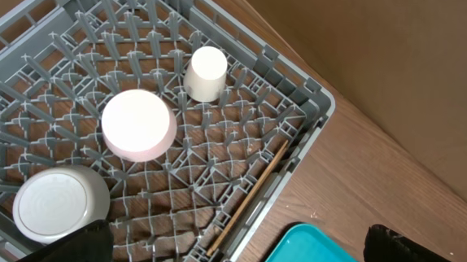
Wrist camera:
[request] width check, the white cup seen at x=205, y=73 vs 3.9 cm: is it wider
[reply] yes
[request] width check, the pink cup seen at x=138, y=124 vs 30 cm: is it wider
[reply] no
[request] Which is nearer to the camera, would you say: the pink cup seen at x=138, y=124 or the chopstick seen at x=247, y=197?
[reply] The nearer one is the pink cup.
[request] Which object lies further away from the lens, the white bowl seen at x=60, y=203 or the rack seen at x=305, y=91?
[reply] The rack is the more distant one.
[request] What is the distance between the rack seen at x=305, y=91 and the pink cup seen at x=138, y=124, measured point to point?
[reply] ~30.0 cm
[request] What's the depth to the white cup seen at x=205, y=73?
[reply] The camera is 41.7 cm from the white cup seen at x=205, y=73.
